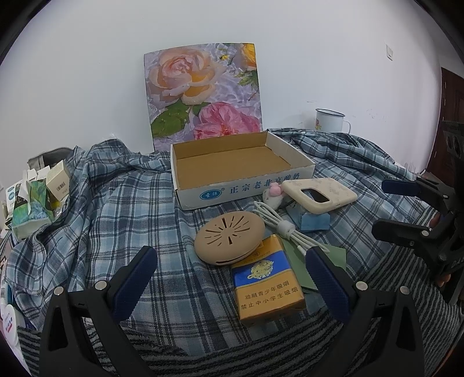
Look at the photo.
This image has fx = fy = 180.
In centimeters, what is the displacement from the camera's optical center to the little pink toy? Use the axes x forward, y right, z down.
Answer: 24.0, 5.7, -0.1
